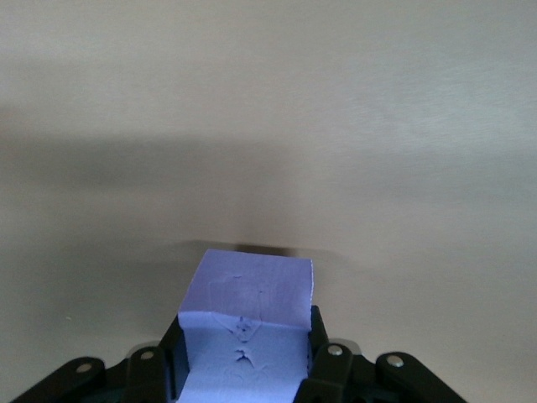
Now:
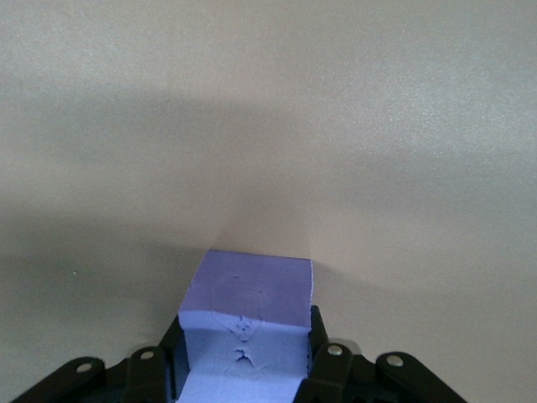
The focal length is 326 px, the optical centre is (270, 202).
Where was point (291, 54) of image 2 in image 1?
[217, 121]
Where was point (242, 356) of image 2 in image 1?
moved
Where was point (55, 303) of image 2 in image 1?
[55, 346]
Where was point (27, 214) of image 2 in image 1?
[24, 273]
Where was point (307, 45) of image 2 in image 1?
[228, 112]
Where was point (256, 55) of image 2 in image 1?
[189, 126]
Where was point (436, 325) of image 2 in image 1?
[382, 330]
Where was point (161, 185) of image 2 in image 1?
[129, 237]
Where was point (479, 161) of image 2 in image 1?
[387, 185]
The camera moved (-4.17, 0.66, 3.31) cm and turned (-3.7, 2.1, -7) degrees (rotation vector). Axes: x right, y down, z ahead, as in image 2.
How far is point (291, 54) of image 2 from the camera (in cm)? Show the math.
Match in image 1: (217, 121)
Lens distortion: small
Corrected for the turn = (217, 121) rotated by (3.7, -2.1, 7) degrees = (215, 91)
Parallax in x = 215 - 291 = -76 px
Pixels from centre = 215 - 270 = -55 px
Depth = (focal length * move right - pixels from centre * move ahead) / parallax = (326 * (-4.17) - (-55) * 3.31) / (-76) = (-1359.42 - (-182.05)) / (-76) = -1177.37 / (-76) = 15.5 cm
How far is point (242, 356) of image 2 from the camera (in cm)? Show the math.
Match in image 1: it moved, so can't triangulate
Depth ≈ 13.3 cm
